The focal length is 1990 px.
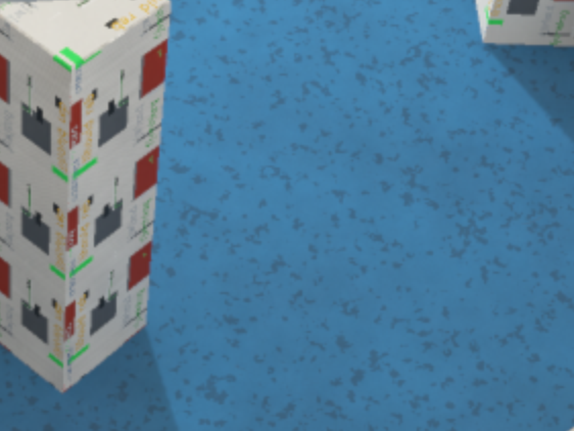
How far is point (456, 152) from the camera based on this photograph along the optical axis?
1010 mm

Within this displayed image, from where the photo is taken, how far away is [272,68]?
103.4 cm

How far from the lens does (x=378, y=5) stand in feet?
3.518

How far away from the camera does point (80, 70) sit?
0.740 metres

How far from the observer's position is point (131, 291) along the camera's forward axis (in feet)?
2.908
